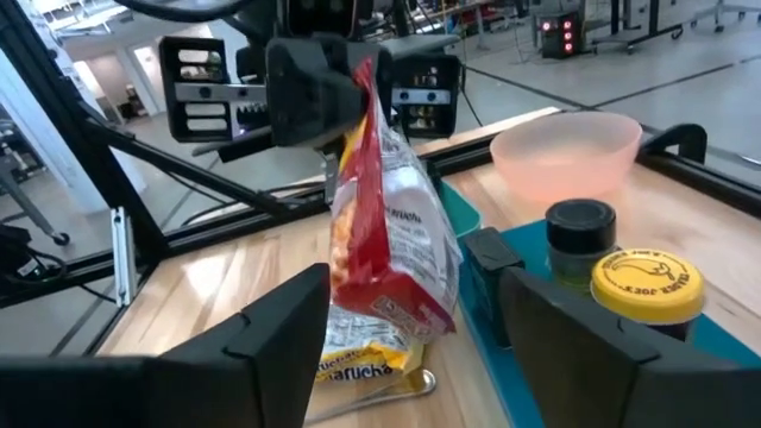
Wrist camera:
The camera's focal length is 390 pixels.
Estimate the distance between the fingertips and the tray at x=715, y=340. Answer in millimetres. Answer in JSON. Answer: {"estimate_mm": 202}
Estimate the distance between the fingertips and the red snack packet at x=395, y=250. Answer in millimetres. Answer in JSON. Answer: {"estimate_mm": 23}
